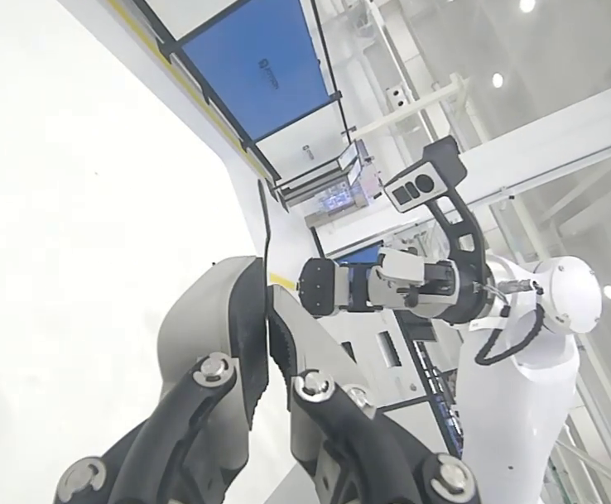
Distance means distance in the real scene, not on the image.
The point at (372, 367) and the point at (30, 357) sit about 95 cm from each other.
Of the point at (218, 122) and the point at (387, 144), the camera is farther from the point at (387, 144).
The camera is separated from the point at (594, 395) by 424 cm.
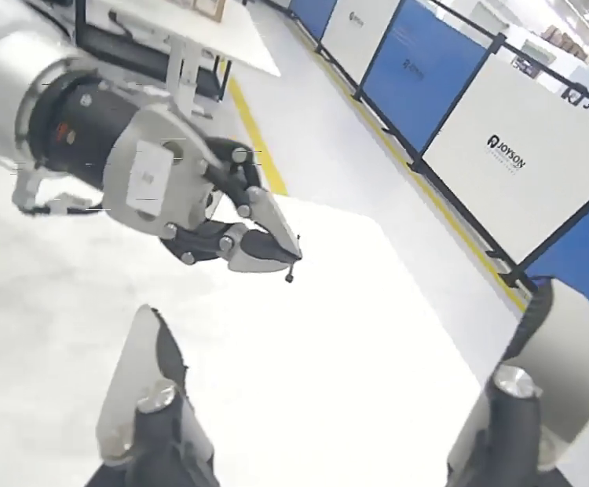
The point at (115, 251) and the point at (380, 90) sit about 373 cm from each other.
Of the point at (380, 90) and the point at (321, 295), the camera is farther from the point at (380, 90).
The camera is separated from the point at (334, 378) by 39 cm.
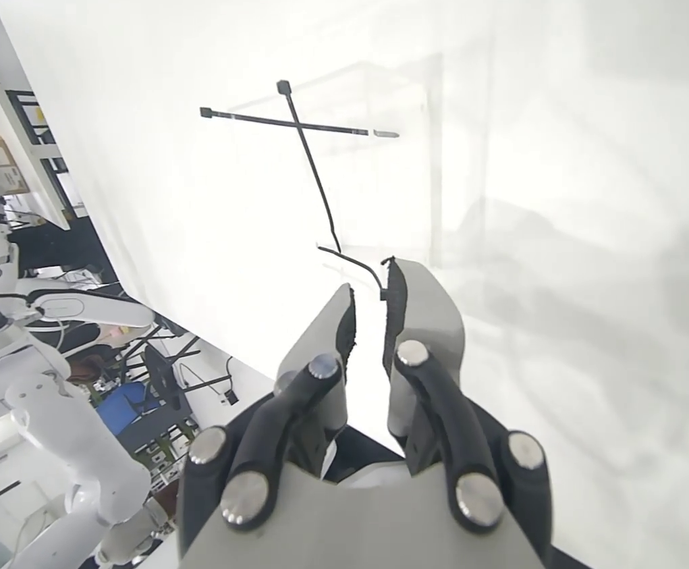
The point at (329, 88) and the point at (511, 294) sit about 14 cm from each other.
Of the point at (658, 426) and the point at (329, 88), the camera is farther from the point at (329, 88).
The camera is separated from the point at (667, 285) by 10 cm.
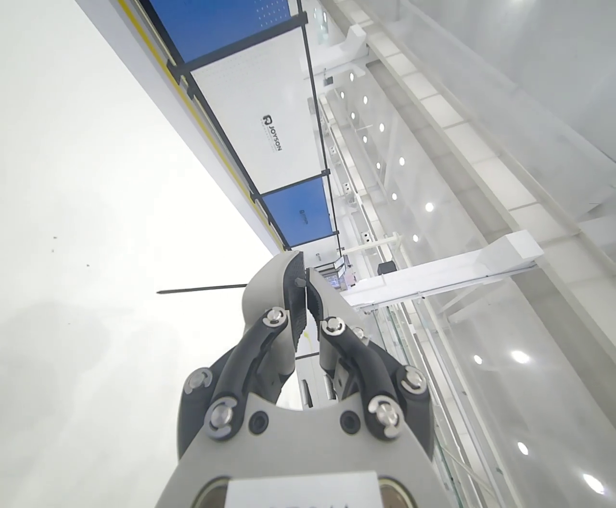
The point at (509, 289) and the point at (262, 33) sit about 386 cm from each other.
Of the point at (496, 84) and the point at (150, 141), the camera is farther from the point at (496, 84).
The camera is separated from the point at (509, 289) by 287 cm.
